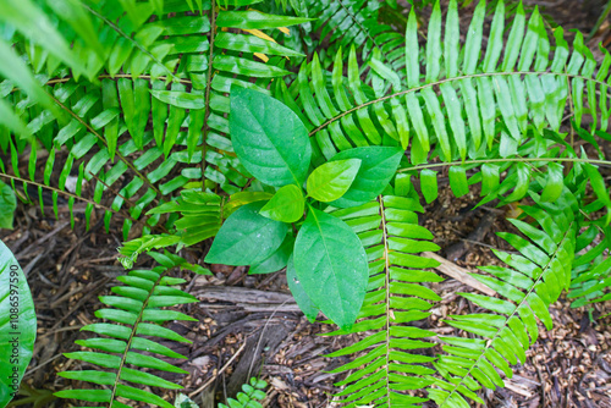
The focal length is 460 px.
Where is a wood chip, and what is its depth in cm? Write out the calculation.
Position in the image: (458, 274)
Endpoints: (424, 252), (494, 295)
Size in the image = √((494 - 424)² + (295 - 252)²) = 82 px
True size ≈ 10.6 cm
Depth = focal length × true size / size in the image = 460 × 10.6 / 82 = 59.5 cm
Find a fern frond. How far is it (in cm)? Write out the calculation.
Position in the image: (186, 226)
Endpoints: (119, 259), (221, 200)
Size in the image = √((221 - 119)² + (259 - 200)²) = 118 px
True size ≈ 11.8 cm
Depth = focal length × true size / size in the image = 460 × 11.8 / 118 = 46.0 cm
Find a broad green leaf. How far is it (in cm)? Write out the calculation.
Position in the image: (331, 266)
Endpoints: (313, 208), (348, 327)
Size in the image = √((348 - 313)² + (327 - 208)²) = 124 px
True size ≈ 10.6 cm
Depth = focal length × true size / size in the image = 460 × 10.6 / 124 = 39.3 cm
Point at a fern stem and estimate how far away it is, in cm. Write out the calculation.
Position in the image: (105, 144)
Endpoints: (49, 94), (161, 194)
Size in the image = √((161 - 49)² + (194 - 94)²) = 150 px
True size ≈ 16.4 cm
Depth = focal length × true size / size in the image = 460 × 16.4 / 150 = 50.3 cm
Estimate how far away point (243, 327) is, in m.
0.579
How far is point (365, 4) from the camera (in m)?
0.579
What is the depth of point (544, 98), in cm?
43.9
